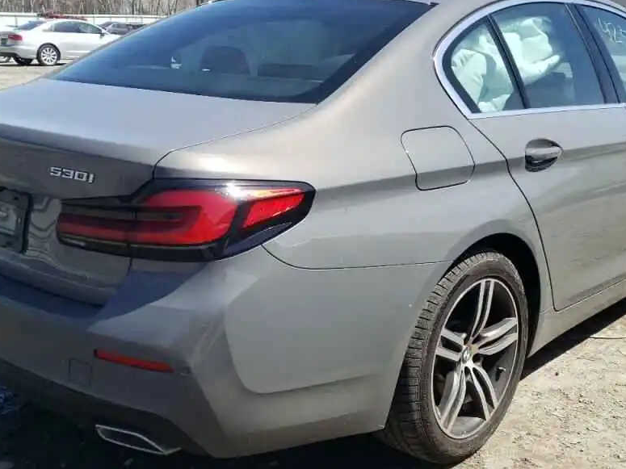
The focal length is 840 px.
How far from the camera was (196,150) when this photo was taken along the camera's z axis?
7.21ft

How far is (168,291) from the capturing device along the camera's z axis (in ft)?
7.13

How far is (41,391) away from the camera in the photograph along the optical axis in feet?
7.93

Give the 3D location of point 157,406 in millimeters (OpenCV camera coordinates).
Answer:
(-407, 450, 2206)

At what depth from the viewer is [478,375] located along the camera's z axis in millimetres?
2982

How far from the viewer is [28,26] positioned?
2505 cm

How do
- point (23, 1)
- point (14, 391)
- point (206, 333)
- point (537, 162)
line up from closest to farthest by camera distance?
point (206, 333) < point (14, 391) < point (537, 162) < point (23, 1)

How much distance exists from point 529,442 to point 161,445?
1.52 metres

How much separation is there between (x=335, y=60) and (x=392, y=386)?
107 centimetres

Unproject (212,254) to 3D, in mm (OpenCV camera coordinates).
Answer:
(-253, 52, 2148)

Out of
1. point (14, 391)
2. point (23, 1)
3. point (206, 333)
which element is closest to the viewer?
point (206, 333)

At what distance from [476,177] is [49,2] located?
7577 cm

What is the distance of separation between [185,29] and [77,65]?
0.44 metres

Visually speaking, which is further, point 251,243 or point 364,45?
point 364,45

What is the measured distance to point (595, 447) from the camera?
3.11m

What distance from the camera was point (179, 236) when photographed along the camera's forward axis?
7.04 feet

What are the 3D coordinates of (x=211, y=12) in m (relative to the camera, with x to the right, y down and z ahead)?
(-0.42, -0.92, 3.55)

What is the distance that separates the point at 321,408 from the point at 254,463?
0.70m

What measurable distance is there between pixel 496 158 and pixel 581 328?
180cm

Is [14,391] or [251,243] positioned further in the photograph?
[14,391]

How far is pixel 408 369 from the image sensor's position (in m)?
2.61

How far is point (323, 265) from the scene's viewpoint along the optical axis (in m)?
2.31

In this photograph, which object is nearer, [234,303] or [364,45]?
[234,303]
